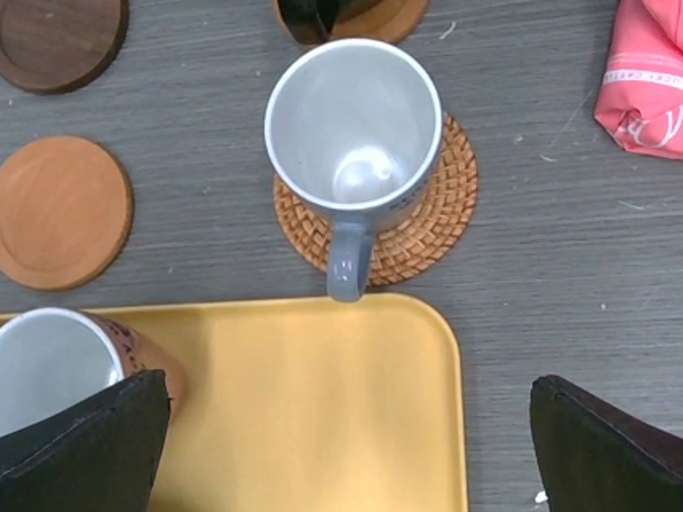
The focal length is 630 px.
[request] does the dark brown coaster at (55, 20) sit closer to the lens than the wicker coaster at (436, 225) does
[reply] No
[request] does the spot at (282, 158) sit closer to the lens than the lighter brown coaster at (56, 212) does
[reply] Yes
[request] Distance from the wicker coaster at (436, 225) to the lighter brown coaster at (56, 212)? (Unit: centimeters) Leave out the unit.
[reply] 21.1
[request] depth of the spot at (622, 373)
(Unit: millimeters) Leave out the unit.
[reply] 299
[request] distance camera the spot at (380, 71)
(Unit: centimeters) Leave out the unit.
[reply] 26.4
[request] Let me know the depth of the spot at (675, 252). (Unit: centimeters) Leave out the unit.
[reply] 30.7
